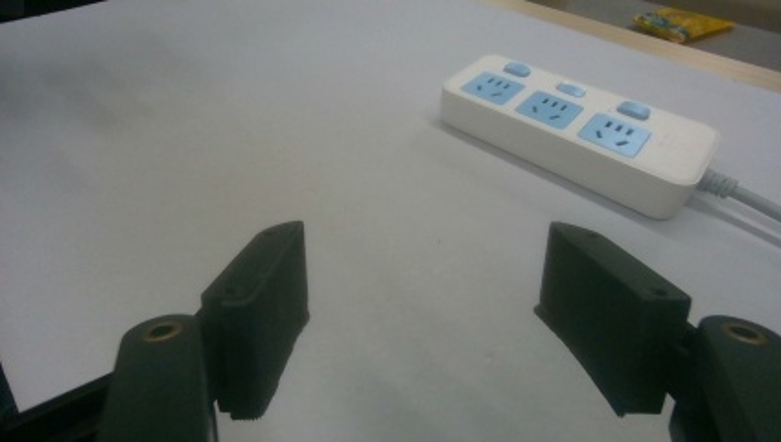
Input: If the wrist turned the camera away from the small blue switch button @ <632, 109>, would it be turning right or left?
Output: Left.
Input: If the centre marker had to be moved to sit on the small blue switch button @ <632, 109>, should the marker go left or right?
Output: Right.
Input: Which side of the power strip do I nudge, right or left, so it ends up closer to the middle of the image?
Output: Right.
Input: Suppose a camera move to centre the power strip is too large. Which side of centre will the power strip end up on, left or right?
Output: Left.
